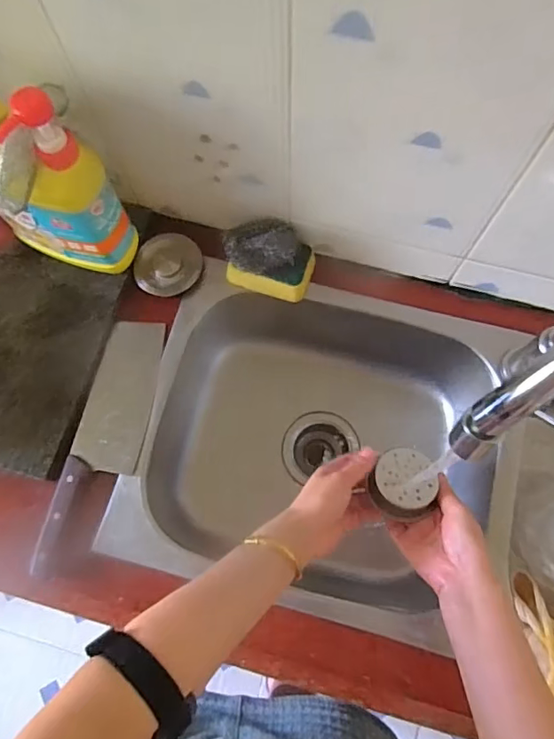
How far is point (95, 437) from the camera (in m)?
0.573
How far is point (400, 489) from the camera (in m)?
0.507
